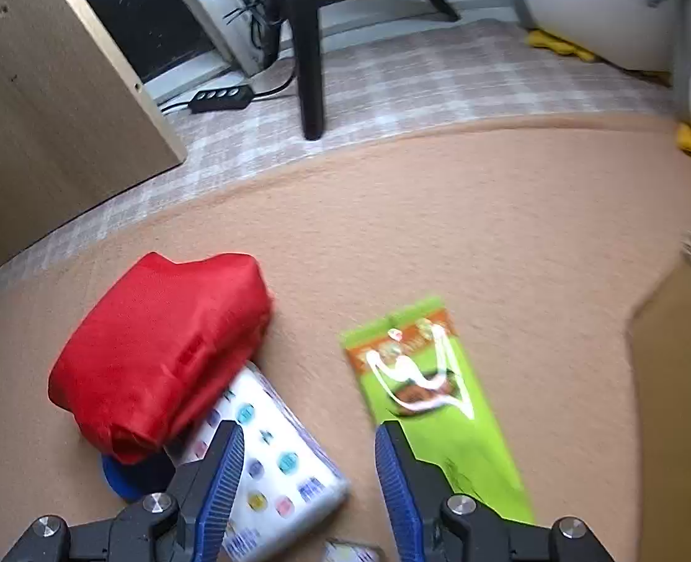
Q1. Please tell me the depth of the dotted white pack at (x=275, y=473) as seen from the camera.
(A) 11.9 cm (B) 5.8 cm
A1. A

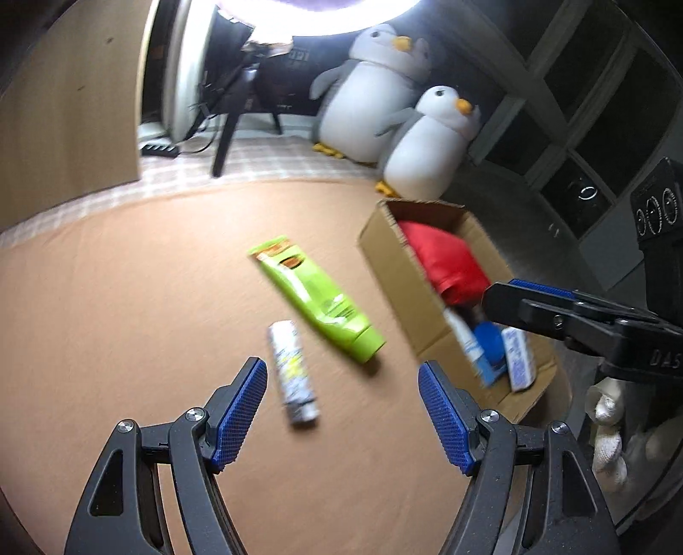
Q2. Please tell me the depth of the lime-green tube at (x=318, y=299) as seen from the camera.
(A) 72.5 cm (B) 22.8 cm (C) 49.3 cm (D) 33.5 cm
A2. B

